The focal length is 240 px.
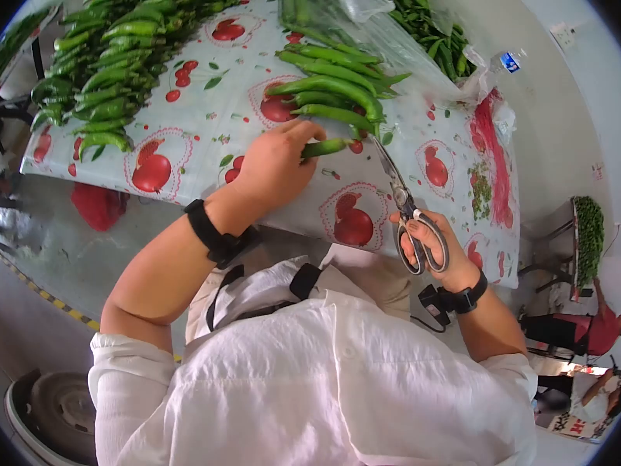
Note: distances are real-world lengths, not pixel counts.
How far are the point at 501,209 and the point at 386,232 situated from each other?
38.3cm

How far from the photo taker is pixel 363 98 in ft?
0.981

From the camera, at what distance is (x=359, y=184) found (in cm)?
34.2

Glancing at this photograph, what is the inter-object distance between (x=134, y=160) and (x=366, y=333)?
1.190 ft

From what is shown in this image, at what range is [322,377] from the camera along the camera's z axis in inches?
6.22

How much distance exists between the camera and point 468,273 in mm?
269

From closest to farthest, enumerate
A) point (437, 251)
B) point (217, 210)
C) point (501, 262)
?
point (217, 210) → point (437, 251) → point (501, 262)

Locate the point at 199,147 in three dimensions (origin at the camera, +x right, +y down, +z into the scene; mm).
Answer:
(-152, -118, 285)

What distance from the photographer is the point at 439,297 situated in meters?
0.307

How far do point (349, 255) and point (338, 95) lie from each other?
0.289 meters

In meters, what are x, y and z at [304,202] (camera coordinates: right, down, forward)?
(-0.008, -0.041, 0.322)

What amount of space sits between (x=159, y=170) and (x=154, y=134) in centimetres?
6.1

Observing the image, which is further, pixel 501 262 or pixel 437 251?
pixel 501 262

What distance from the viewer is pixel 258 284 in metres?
0.372

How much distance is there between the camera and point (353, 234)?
1.086 ft

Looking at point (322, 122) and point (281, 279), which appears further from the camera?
point (281, 279)

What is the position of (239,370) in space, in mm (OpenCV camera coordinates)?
(-52, 101, 148)

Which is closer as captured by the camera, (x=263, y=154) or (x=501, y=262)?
(x=263, y=154)

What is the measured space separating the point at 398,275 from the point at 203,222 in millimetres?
358

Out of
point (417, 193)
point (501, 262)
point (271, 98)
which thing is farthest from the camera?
point (501, 262)

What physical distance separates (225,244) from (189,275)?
0.053m

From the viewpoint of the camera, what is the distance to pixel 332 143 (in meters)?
0.242

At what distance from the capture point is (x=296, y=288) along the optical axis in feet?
1.006
